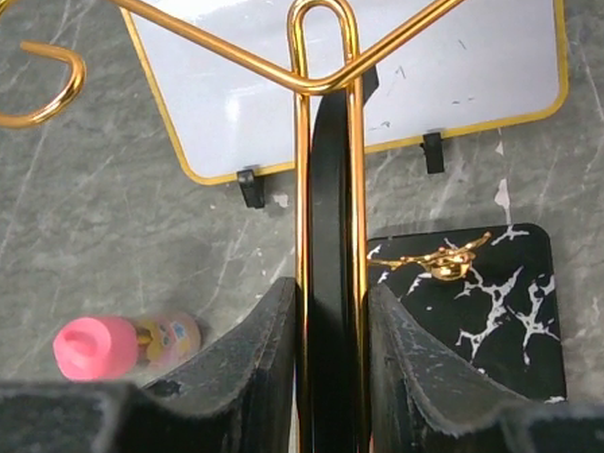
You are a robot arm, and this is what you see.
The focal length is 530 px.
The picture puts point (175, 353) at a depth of 41.1 centimeters.
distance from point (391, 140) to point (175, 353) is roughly 23.1 centimeters
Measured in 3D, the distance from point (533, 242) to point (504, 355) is 8.3 centimeters.
